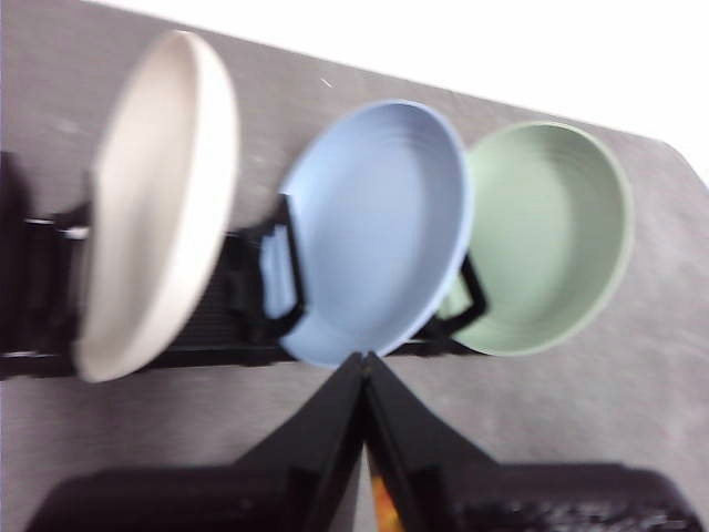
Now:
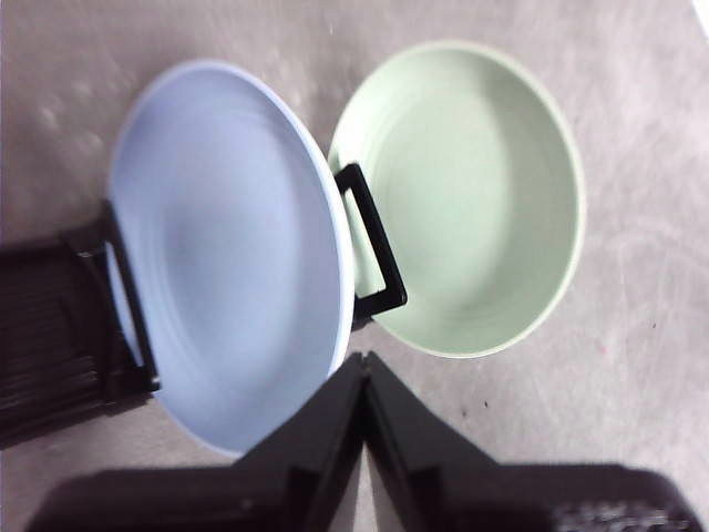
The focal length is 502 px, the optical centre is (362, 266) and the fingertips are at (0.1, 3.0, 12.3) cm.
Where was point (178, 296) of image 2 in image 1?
[318, 274]
